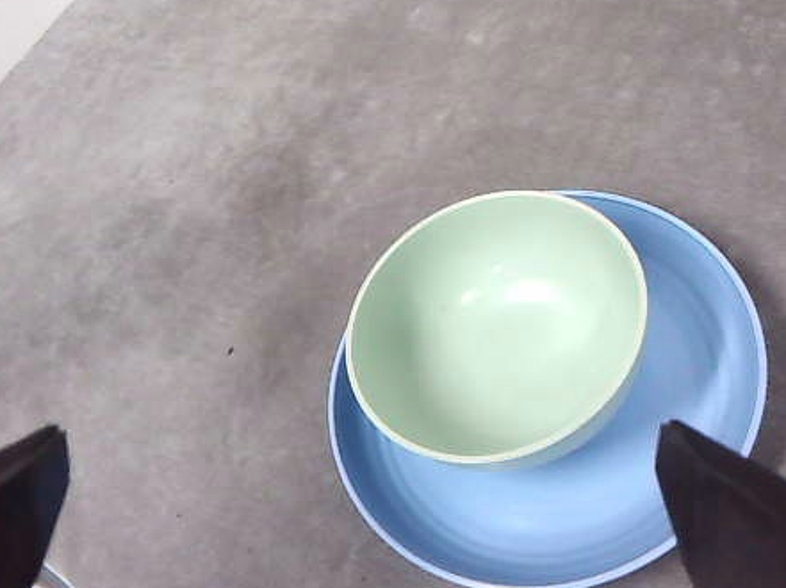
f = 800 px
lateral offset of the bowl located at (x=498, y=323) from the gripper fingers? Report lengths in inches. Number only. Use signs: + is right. 2.7
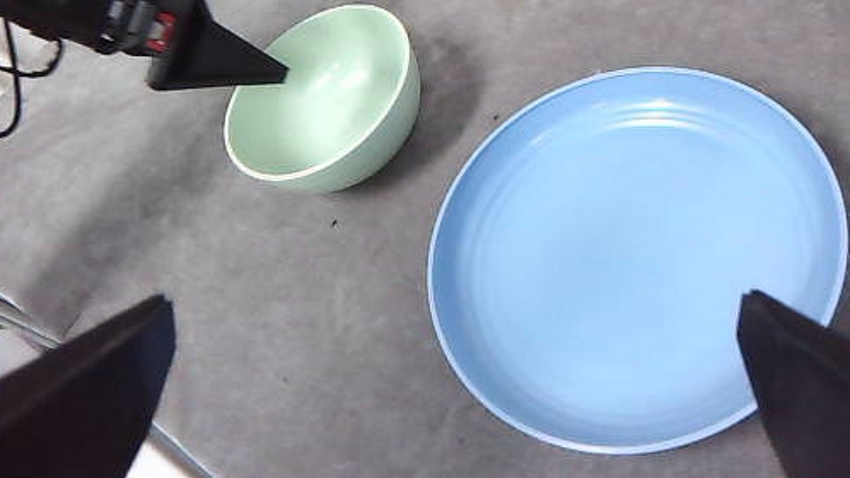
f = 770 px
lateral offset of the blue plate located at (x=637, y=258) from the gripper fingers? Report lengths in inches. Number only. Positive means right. 3.5
